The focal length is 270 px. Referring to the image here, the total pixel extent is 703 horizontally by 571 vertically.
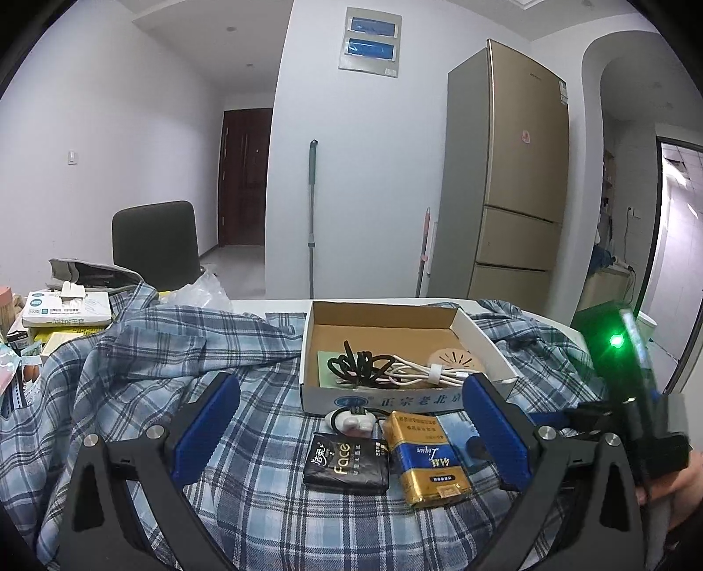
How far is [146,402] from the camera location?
194mm

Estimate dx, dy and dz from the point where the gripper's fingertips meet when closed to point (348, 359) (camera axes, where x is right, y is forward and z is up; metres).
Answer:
(-0.003, 0.157, -0.033)

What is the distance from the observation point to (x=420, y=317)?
0.420 m

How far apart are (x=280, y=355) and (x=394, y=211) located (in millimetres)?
1260

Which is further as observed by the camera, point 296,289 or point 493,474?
point 296,289

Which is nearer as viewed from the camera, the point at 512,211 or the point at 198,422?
the point at 198,422

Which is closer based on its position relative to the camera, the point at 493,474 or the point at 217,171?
the point at 493,474

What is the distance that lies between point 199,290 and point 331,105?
1.272m

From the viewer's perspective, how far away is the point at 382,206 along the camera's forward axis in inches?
55.11

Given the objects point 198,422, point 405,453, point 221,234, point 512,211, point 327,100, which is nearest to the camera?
point 198,422

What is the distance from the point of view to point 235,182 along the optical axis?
11.475 feet

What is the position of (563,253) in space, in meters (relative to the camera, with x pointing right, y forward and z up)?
(1.281, 1.239, 0.261)

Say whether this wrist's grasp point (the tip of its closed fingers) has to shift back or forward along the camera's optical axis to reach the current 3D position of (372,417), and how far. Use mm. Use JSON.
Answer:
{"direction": "forward", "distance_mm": 102}

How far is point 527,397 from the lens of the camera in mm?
270

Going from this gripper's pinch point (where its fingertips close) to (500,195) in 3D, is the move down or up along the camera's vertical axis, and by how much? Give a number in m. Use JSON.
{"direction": "up", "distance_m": 0.456}

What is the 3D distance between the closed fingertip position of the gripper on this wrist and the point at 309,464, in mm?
106

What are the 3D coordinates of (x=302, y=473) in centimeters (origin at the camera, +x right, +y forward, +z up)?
(-4.0, 18.4, -14.5)

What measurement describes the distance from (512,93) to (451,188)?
0.623 meters

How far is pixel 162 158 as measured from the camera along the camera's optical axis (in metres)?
1.857

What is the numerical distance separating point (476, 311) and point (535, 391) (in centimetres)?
28.7

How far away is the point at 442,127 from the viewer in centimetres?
125.0

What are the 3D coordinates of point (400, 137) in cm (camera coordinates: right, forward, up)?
(26.9, 126.2, 85.8)

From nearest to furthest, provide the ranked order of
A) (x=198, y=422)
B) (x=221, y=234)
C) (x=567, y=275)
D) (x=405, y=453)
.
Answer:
(x=198, y=422) → (x=405, y=453) → (x=567, y=275) → (x=221, y=234)

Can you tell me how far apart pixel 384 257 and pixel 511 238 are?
2.339ft

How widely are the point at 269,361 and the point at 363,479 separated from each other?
0.193 m

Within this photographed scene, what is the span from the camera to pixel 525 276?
110.6cm

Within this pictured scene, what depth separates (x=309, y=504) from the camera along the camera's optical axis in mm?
158
